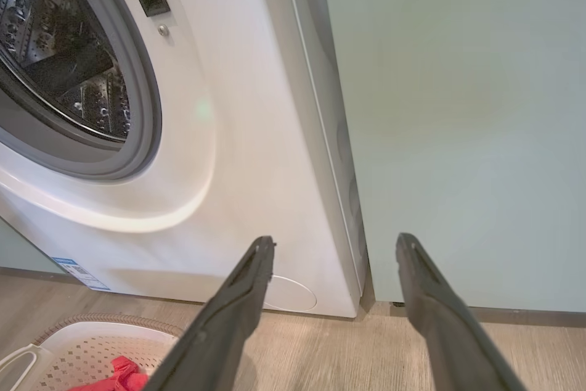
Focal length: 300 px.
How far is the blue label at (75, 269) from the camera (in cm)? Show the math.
Physical span ≈ 10.8 cm
Edges: (59, 257), (101, 289)
Span in the image = √((101 - 59)² + (289 - 257)²) = 53 px
Distance = focal length × physical span / span in the image = 300 × 10.8 / 53 = 61.1 cm
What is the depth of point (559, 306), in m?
0.379
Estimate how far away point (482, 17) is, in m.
0.186
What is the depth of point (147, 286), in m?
0.567
